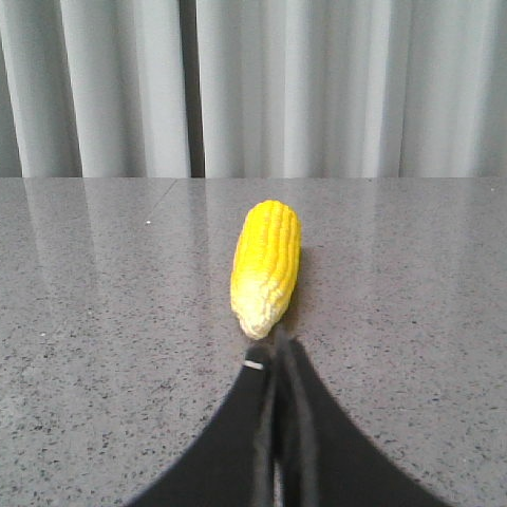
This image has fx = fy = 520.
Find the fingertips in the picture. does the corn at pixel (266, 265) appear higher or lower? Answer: In the picture, the corn at pixel (266, 265) appears higher than the fingertips.
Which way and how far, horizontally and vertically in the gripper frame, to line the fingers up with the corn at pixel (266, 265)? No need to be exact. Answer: Left 1 centimeter, then down 6 centimeters.
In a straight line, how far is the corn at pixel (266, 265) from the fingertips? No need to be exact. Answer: 22 centimeters.
